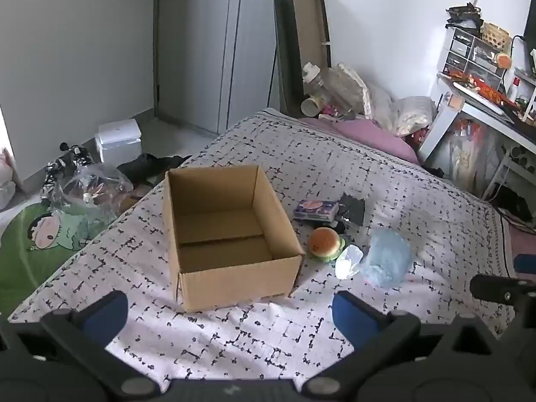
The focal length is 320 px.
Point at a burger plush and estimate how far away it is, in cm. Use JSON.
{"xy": [325, 244], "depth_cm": 47.9}
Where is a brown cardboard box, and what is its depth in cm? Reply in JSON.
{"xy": [233, 244], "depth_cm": 50.8}
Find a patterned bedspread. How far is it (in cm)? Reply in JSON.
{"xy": [456, 234], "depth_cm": 54.9}
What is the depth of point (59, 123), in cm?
125.7
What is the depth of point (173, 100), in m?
1.71
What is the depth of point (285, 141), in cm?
75.7
